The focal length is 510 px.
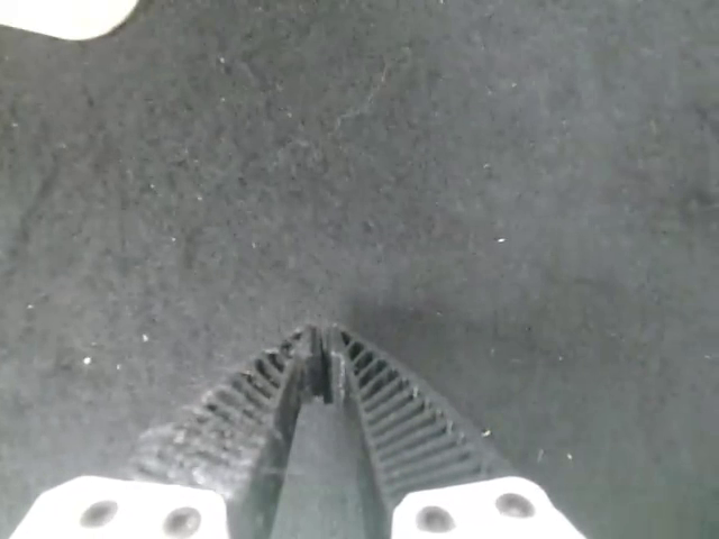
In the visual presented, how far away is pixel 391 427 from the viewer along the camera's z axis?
0.095 m

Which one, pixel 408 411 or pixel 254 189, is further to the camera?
pixel 254 189

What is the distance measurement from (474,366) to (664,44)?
105mm

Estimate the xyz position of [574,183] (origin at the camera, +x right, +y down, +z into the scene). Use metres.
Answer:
(0.062, -0.022, 0.144)

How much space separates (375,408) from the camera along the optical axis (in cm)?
9.9

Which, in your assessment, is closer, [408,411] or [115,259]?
[408,411]

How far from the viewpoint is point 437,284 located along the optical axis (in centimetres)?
14.5

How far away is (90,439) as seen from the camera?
146 mm

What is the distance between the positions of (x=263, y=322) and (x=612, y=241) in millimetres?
101

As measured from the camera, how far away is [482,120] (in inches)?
5.72

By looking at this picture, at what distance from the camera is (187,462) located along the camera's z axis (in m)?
0.084

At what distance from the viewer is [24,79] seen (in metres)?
0.148

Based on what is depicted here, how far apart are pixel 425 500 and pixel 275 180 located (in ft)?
0.320

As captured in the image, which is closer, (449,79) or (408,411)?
(408,411)

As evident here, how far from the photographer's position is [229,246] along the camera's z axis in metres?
0.147

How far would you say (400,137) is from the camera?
146mm

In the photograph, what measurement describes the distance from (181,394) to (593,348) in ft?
0.383

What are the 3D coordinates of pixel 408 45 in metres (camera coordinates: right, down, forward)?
(0.016, -0.062, 0.146)

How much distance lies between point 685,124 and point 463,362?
91 mm

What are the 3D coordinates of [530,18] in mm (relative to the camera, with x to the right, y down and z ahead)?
(50, -69, 145)

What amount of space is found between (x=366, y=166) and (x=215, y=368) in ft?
0.237
